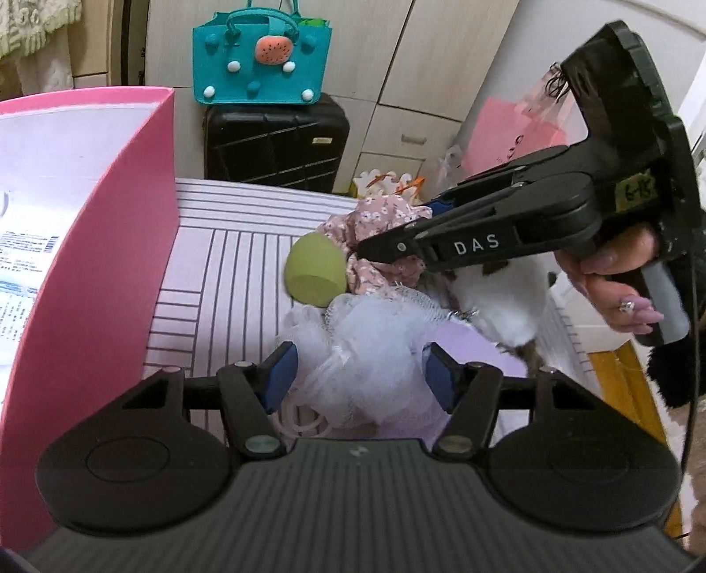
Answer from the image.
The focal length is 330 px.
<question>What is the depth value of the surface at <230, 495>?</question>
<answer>4.1 centimeters</answer>
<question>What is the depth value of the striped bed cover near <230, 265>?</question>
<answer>21.3 centimeters</answer>
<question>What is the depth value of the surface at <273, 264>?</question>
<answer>22.4 centimeters</answer>
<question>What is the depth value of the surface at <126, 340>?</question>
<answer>12.6 centimeters</answer>
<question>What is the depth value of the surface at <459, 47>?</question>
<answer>79.4 centimeters</answer>
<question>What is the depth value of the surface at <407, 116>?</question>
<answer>97.2 centimeters</answer>
